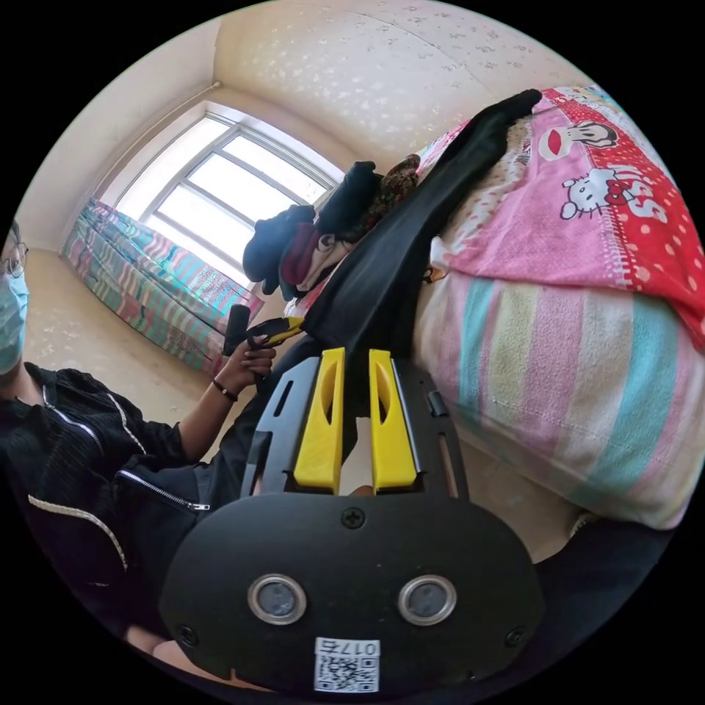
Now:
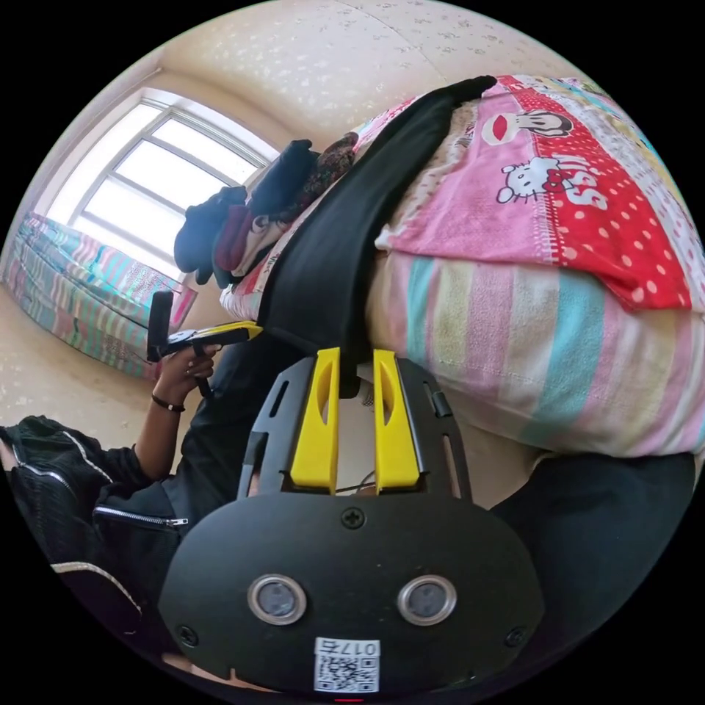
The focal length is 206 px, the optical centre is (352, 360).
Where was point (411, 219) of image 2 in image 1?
[471, 238]
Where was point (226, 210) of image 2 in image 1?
[294, 227]
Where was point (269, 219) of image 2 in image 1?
[335, 239]
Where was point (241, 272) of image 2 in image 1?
[305, 287]
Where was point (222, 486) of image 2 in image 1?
hidden
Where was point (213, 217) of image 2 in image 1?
[281, 233]
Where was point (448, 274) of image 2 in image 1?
[509, 298]
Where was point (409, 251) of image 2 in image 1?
[468, 272]
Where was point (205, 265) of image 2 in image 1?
[272, 277]
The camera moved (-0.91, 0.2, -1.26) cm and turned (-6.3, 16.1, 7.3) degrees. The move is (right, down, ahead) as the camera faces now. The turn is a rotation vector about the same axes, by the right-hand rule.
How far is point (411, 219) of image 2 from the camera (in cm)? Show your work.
Same point in image 1: (471, 238)
Lens distortion: too large to triangulate
Depth by eye ≈ 15.8 cm
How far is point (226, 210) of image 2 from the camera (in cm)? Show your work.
Same point in image 1: (294, 227)
Lens distortion: too large to triangulate
Depth by eye ≈ 45.5 cm
